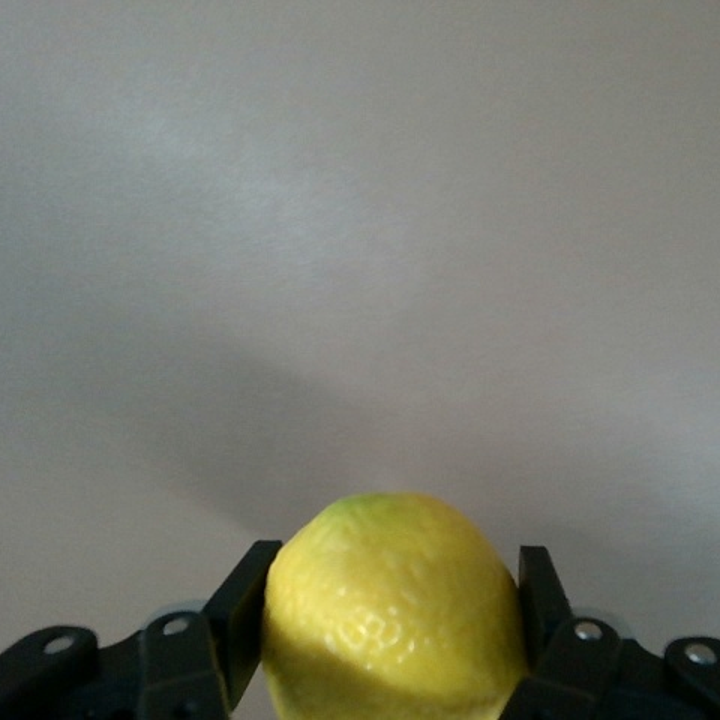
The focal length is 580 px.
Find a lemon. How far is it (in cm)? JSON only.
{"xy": [393, 621], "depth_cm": 11.3}
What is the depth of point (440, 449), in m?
0.272
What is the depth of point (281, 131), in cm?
26.8
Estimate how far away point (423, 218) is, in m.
0.269
